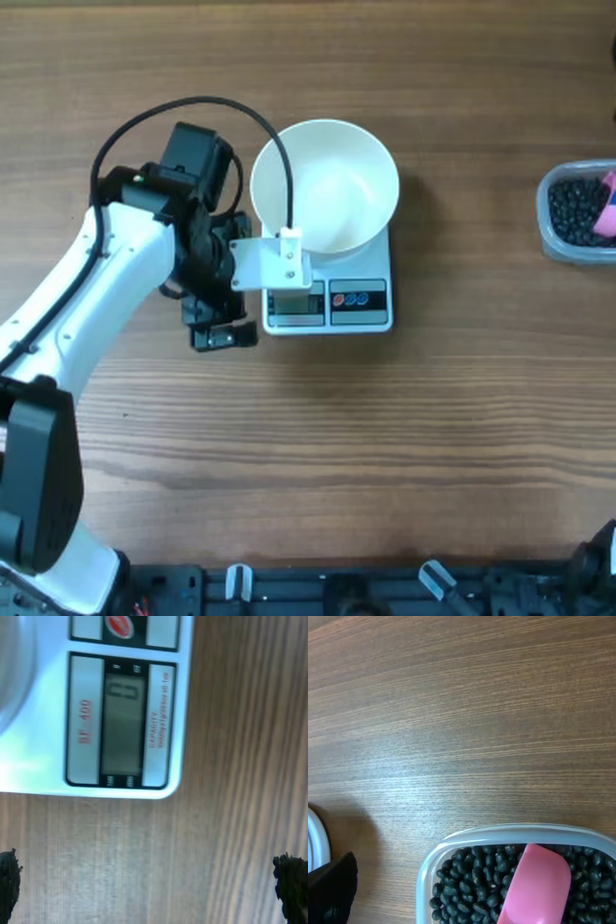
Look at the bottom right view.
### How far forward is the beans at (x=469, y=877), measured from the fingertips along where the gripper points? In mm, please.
about 81 mm

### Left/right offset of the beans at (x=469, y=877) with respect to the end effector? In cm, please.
1.7 cm to the left

